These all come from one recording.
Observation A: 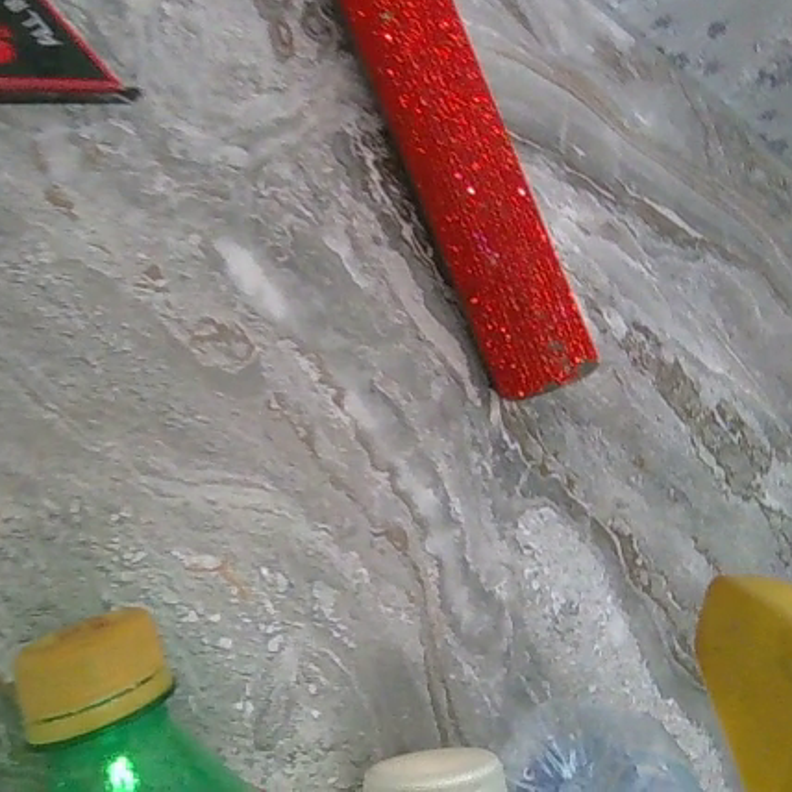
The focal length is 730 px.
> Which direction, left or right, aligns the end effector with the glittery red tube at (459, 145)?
Right
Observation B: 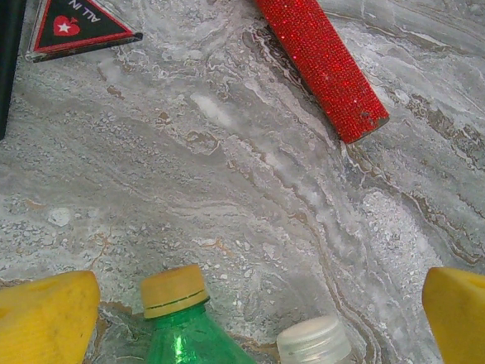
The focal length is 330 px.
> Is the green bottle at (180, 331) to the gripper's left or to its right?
Left
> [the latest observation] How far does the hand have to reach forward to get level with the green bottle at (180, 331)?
2.9 centimetres
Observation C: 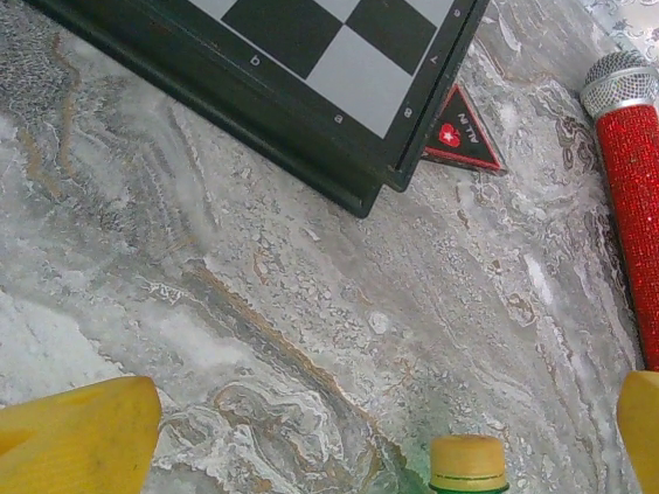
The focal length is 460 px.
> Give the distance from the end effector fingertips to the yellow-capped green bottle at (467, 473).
10.9 centimetres
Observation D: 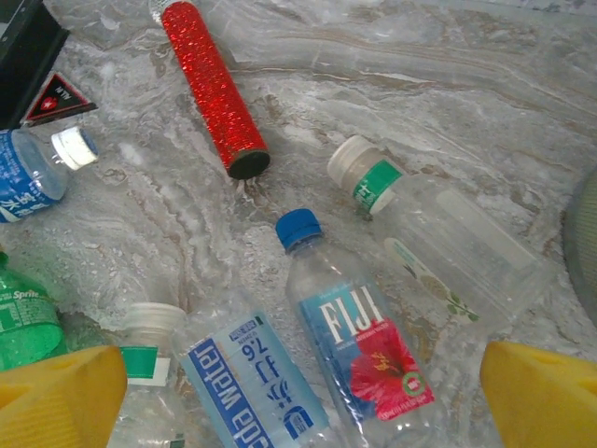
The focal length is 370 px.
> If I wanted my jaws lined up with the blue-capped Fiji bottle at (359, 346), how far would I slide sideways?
3.4 centimetres right
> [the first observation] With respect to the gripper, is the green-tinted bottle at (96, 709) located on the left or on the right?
Left
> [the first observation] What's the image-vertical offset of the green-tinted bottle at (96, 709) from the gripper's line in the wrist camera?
5.5 centimetres down
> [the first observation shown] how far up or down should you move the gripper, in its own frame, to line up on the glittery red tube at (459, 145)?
2.6 centimetres up
